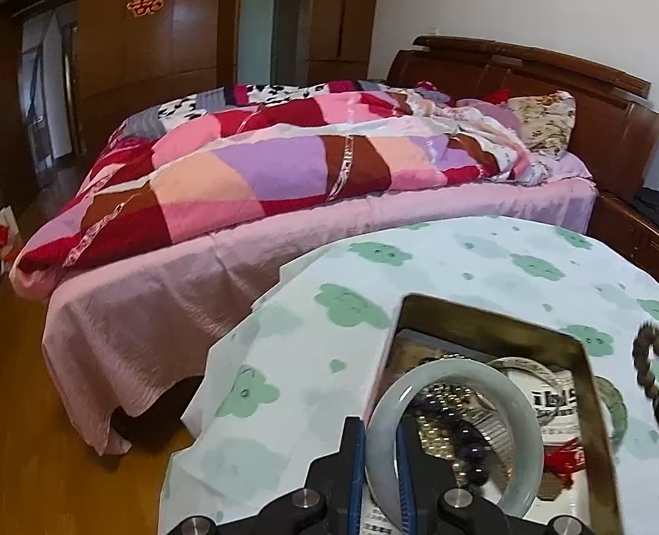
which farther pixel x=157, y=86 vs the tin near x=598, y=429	pixel x=157, y=86
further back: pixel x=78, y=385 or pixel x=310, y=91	pixel x=310, y=91
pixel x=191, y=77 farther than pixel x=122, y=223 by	193.4 centimeters
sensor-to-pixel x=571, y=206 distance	118.3 centimeters
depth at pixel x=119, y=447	74.4 centimeters
